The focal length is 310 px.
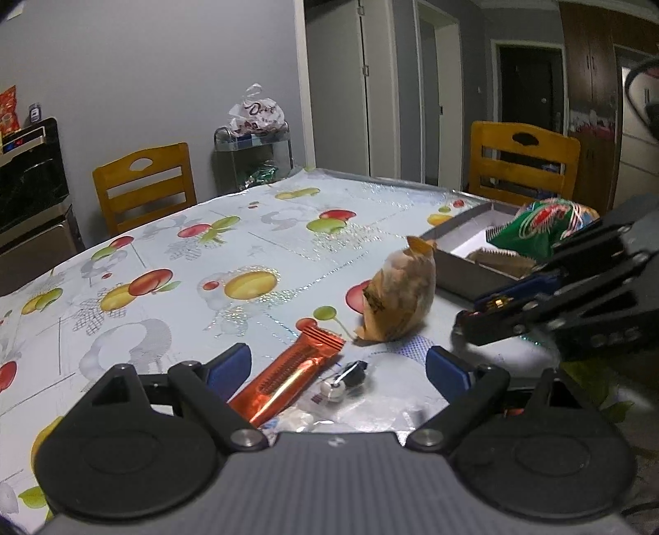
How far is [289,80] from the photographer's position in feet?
4.764

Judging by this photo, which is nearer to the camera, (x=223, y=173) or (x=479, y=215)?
(x=479, y=215)

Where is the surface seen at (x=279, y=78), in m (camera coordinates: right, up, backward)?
(-0.304, 1.072, -1.406)

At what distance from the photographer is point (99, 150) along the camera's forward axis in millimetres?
924

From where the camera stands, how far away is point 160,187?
1064mm

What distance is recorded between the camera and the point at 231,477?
0.043m

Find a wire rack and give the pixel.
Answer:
(251, 161)

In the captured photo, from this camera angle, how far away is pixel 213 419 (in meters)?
0.066

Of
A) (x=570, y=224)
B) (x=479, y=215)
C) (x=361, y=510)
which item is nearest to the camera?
(x=361, y=510)

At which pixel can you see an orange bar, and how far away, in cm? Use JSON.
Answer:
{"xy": [288, 375], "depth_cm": 17.7}

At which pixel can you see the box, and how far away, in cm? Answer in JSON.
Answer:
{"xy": [457, 272], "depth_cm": 24.3}

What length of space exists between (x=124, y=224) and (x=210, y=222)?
2.701ft

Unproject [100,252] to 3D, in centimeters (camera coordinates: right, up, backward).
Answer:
(-41.3, 4.0, -42.0)

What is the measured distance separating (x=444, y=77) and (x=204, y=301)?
11.599 ft

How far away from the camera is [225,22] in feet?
3.486

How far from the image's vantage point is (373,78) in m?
2.076

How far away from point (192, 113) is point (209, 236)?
1122 mm

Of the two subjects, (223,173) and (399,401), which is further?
(223,173)

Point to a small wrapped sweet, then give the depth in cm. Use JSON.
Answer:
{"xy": [344, 381], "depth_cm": 17.2}

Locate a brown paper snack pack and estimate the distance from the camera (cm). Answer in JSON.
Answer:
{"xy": [402, 301], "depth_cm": 20.4}

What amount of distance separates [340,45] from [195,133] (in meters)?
1.670

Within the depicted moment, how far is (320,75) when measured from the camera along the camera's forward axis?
229.7 centimetres
